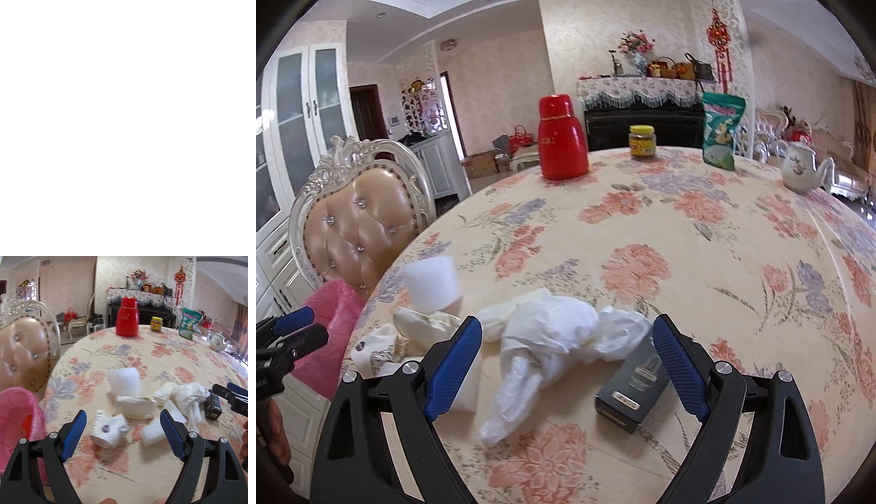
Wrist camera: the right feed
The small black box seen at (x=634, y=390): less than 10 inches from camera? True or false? true
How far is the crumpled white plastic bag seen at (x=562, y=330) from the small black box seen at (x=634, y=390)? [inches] ~2.7 inches
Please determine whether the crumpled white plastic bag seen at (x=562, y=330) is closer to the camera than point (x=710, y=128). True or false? true
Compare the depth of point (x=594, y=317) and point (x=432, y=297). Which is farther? point (x=432, y=297)
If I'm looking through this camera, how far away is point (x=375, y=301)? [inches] ~12.5 inches
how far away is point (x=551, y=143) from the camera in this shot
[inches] ~22.6 inches
